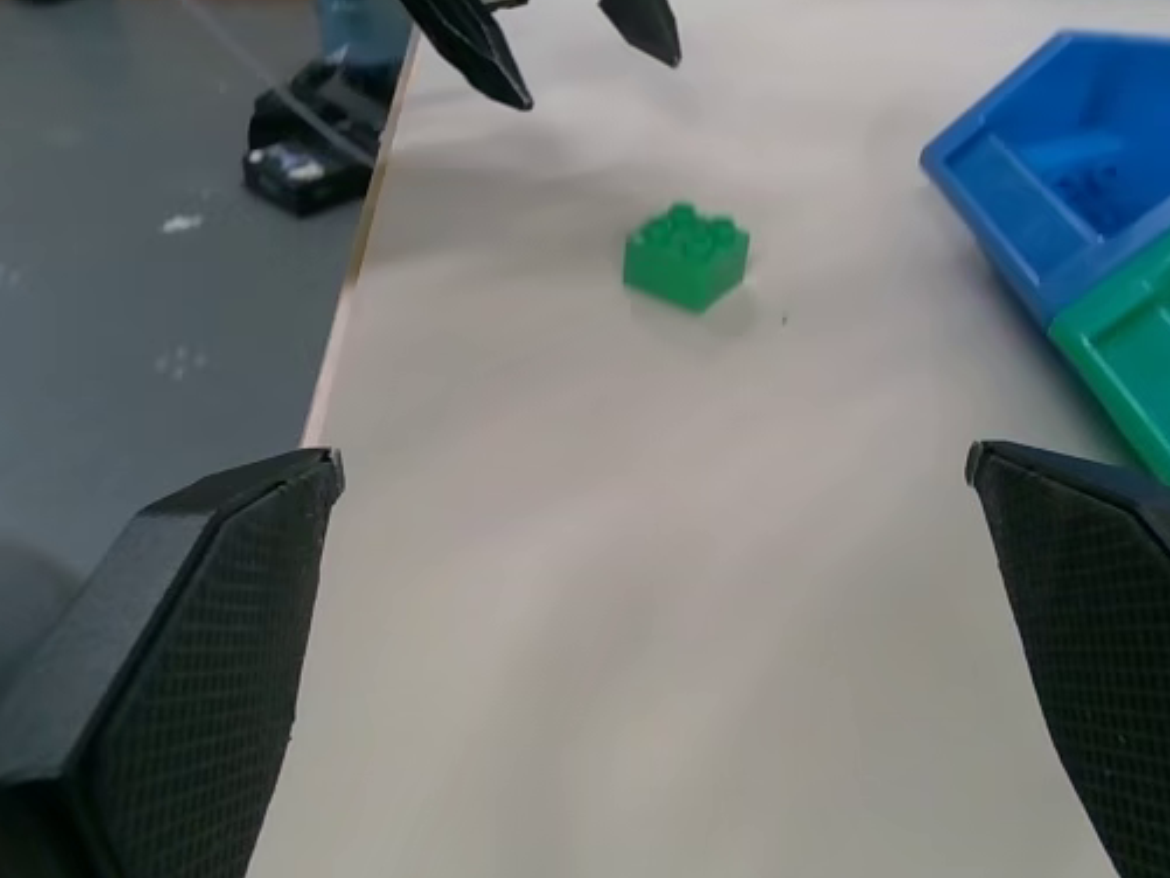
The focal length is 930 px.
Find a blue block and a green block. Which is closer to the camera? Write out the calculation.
Blue block: at (1110, 136), depth ≈ 35.0 cm
Green block: at (685, 258), depth ≈ 30.5 cm
Depths: 30.5 < 35.0
Closer: green block
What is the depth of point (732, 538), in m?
0.225
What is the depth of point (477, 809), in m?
0.168
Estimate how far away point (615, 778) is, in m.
0.174
